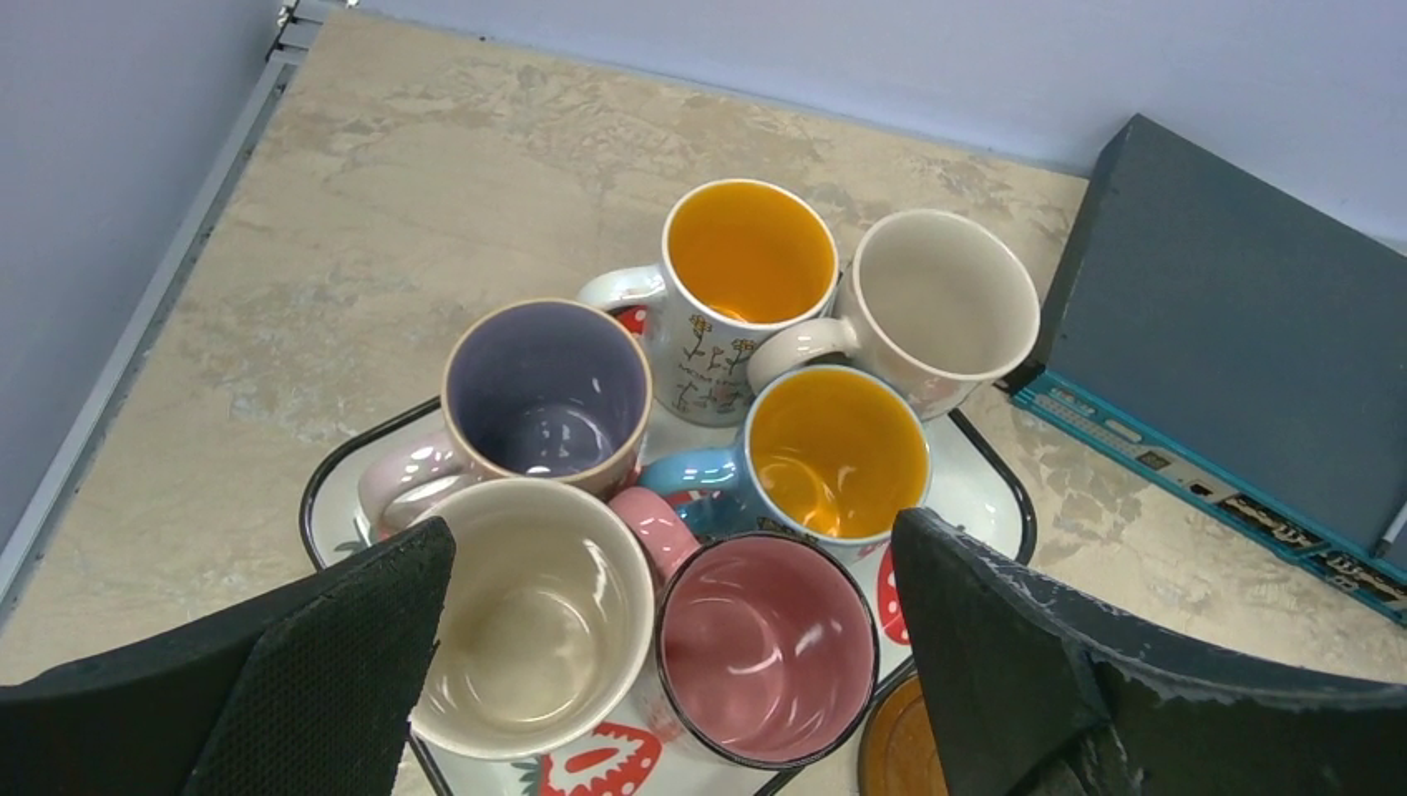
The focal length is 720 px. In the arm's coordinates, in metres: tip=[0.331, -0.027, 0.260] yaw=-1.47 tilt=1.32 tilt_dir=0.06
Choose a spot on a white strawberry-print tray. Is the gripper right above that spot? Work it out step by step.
White strawberry-print tray: pixel (618, 763)
Going straight down, the gripper lands at: (629, 627)
Gap right in the image ≈ 0.008 m
Gap up in the image ≈ -0.041 m
Image right, in the arm's axes = (cos(yaw), sin(yaw)) = (cos(-1.47), sin(-1.47)) = (0.101, -0.995)
Image up, in the arm's axes = (-sin(yaw), cos(yaw)) = (0.995, 0.101)
Move = gap right * image right + gap up * image up = 0.008 * (0.101, -0.995) + (-0.041) * (0.995, 0.101) = (-0.040, -0.012) m
Goal = tip + move = (0.331, -0.027) + (-0.040, -0.012) = (0.291, -0.039) m
Distance to move = sqrt((-0.040)^2 + (-0.012)^2) = 0.042 m
Lined up (within 0.02 m)? 0.042 >= 0.02, so no
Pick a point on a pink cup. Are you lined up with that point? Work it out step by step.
Pink cup: pixel (754, 687)
Going straight down, the gripper lands at: (629, 627)
Gap right in the image ≈ 0.072 m
Gap up in the image ≈ -0.007 m
Image right, in the arm's axes = (cos(yaw), sin(yaw)) = (cos(-1.47), sin(-1.47)) = (0.101, -0.995)
Image up, in the arm's axes = (-sin(yaw), cos(yaw)) = (0.995, 0.101)
Move = gap right * image right + gap up * image up = 0.072 * (0.101, -0.995) + (-0.007) * (0.995, 0.101) = (0.000, -0.072) m
Goal = tip + move = (0.331, -0.027) + (0.000, -0.072) = (0.331, -0.099) m
Distance to move = sqrt(0.000^2 + (-0.072)^2) = 0.072 m
Lined up (within 0.02 m)? 0.072 >= 0.02, so no
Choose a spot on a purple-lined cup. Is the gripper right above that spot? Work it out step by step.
Purple-lined cup: pixel (545, 390)
Going straight down, the gripper lands at: (629, 627)
Gap right in the image ≈ -0.045 m
Gap up in the image ≈ 0.135 m
Image right, in the arm's axes = (cos(yaw), sin(yaw)) = (cos(-1.47), sin(-1.47)) = (0.101, -0.995)
Image up, in the arm's axes = (-sin(yaw), cos(yaw)) = (0.995, 0.101)
Move = gap right * image right + gap up * image up = -0.045 * (0.101, -0.995) + 0.135 * (0.995, 0.101) = (0.130, 0.058) m
Goal = tip + move = (0.331, -0.027) + (0.130, 0.058) = (0.461, 0.031) m
Distance to move = sqrt(0.130^2 + 0.058^2) = 0.142 m
Lined up (within 0.02 m)? 0.142 >= 0.02, so no
